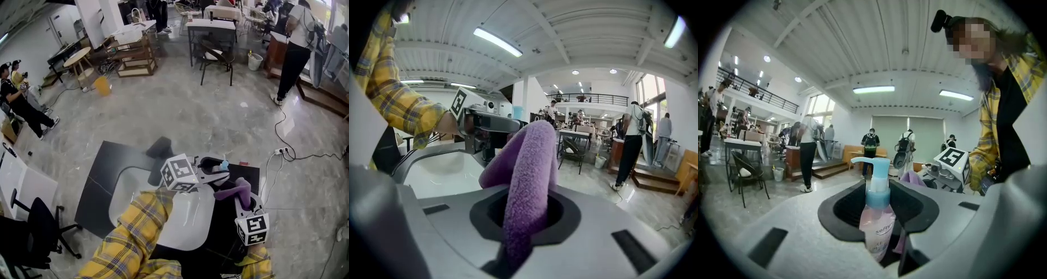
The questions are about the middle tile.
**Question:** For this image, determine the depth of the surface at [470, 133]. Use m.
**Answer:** 0.166 m, roughly.

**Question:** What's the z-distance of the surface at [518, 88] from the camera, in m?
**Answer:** Approximately 3.581 m.

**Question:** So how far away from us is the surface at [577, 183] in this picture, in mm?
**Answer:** Close to 1206 mm.

